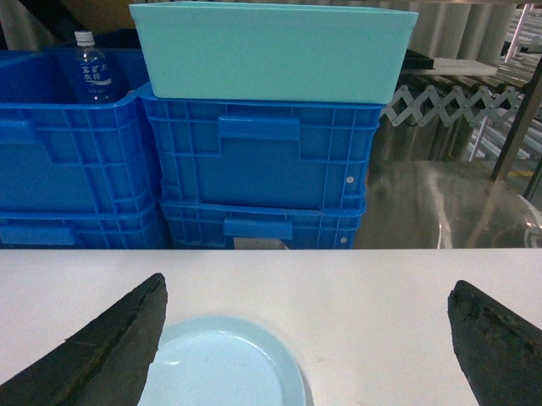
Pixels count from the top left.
How far does the spot at pixel 312,111 lie from the point of view of this shot? Use a full sentence.
=> From the viewpoint of this photo, the spot at pixel 312,111 is 424 mm away.
Hey, which is nearer the camera, the spot at pixel 489,17 or the white tabletop located at 373,296? Use a full sentence.
=> Checking the spot at pixel 489,17 against the white tabletop located at 373,296, the one with less depth is the white tabletop located at 373,296.
From where this photo was taken, how far away is the spot at pixel 125,364? Use a full sentence.
=> The spot at pixel 125,364 lies at roughly 77 mm from the camera.
the depth at the spot at pixel 8,172? Use a full sentence.
=> Looking through the camera, the spot at pixel 8,172 is about 443 mm away.
How far apart, point to point, are the white tabletop located at 373,296 and the spot at pixel 489,17? Use a full sentence.
=> Measured in 3D, the distance from the white tabletop located at 373,296 to the spot at pixel 489,17 is 1996 mm.
Camera distance of the spot at pixel 157,41? Use a full sentence.
=> In this image, the depth of the spot at pixel 157,41 is roughly 383 mm.
